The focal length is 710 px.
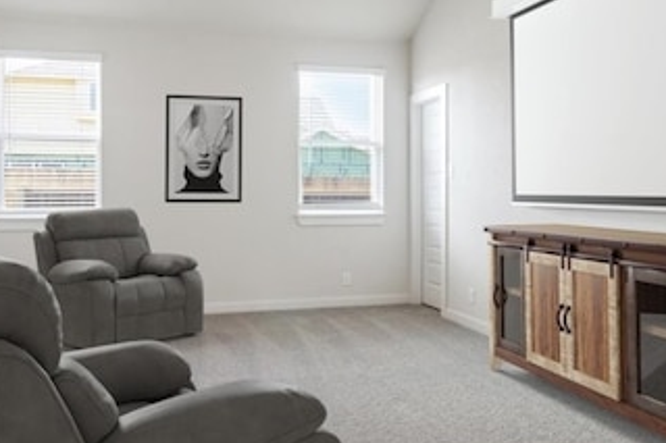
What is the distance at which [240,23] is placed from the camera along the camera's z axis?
6.69 m

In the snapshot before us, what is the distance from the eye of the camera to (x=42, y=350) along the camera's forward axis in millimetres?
1358

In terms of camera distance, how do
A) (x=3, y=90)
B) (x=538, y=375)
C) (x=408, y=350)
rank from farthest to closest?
1. (x=3, y=90)
2. (x=408, y=350)
3. (x=538, y=375)

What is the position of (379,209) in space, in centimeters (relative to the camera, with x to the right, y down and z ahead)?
(47, -12, 724)

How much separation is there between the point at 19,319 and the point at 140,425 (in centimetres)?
34

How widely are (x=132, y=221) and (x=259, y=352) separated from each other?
6.00ft

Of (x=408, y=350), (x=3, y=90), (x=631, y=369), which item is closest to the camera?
(x=631, y=369)

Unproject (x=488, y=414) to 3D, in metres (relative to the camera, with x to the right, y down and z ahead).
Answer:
(0.77, 0.97, 3.58)

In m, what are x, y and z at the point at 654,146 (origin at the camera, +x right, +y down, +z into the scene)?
(1.66, -0.39, 3.74)

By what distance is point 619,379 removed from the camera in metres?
3.28

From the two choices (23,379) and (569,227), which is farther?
(569,227)

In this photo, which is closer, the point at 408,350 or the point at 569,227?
the point at 569,227

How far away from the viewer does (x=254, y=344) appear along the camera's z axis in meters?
5.24

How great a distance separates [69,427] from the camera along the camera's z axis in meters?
1.34

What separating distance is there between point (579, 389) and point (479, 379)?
76 centimetres

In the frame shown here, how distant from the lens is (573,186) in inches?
174

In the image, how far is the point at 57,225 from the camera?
566 cm

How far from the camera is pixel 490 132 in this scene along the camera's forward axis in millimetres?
5547

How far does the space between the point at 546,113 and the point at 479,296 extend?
1704 millimetres

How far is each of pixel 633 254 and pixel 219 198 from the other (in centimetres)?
433

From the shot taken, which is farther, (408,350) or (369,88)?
(369,88)

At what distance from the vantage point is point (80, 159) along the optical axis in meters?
6.53

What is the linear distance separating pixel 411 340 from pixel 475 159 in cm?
156
